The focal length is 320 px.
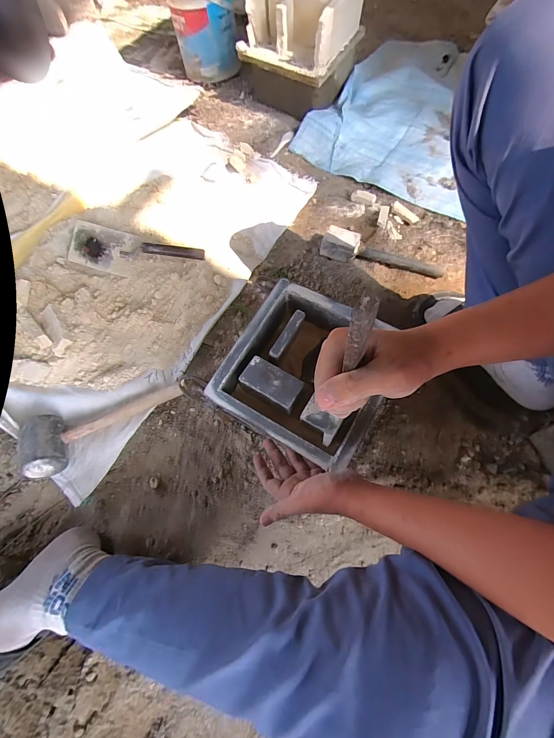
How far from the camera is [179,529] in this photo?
538mm

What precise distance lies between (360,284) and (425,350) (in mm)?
461

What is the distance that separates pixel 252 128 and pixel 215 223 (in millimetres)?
340

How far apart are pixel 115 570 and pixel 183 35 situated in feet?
4.11

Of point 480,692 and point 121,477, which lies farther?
point 121,477

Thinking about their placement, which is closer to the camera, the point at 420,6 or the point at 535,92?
the point at 535,92

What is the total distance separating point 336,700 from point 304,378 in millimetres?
384

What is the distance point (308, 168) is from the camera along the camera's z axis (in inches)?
32.33

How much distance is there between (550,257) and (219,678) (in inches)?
20.49

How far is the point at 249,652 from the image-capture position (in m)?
0.30

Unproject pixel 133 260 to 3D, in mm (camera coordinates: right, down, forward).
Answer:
(-326, -248, 721)

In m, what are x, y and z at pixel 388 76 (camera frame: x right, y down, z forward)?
(0.301, -0.788, 0.851)

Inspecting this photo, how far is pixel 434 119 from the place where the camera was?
2.697 ft

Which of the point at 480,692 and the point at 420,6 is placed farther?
the point at 420,6

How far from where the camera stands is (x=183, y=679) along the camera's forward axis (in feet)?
1.04

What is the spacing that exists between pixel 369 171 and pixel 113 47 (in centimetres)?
91.4

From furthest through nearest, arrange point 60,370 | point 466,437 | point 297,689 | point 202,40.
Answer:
point 202,40
point 60,370
point 466,437
point 297,689

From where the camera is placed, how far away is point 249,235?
0.74 meters

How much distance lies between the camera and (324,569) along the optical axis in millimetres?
513

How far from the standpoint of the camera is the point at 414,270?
0.68m

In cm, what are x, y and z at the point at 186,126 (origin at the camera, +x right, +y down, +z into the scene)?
(-24.6, -65.6, 85.6)

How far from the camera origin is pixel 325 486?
15.49 inches

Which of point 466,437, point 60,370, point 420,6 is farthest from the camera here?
point 420,6
